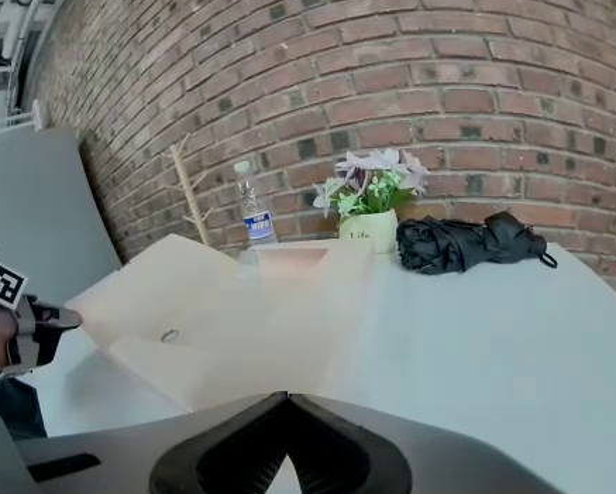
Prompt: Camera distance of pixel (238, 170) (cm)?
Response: 43.1 cm.

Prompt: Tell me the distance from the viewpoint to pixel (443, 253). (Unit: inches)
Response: 11.1 in.

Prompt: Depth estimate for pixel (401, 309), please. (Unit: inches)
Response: 9.7 in.

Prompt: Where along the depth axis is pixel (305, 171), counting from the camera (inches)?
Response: 20.0 in.

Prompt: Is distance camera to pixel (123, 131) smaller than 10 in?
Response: No.

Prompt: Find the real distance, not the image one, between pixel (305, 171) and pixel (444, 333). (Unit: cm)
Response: 43.9 cm.

